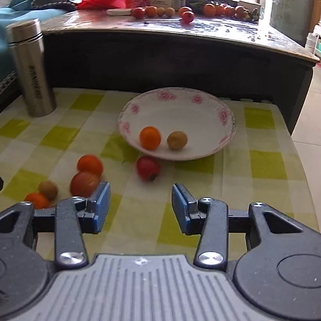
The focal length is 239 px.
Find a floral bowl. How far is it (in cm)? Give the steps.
Location: (229, 120)
Edge pixels: (118, 118), (235, 130)
Size in the image = √((235 - 118)² + (130 - 118)²) = 118 px
Physical size ≈ 17.9 cm
Distance = focal length · physical size / size in the image = 239 · 17.9 / 118 = 36.3 cm
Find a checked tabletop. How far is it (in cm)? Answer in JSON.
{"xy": [266, 162], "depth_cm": 31.6}
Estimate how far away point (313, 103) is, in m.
1.132
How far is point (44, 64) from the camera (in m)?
0.399
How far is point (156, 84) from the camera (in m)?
0.472
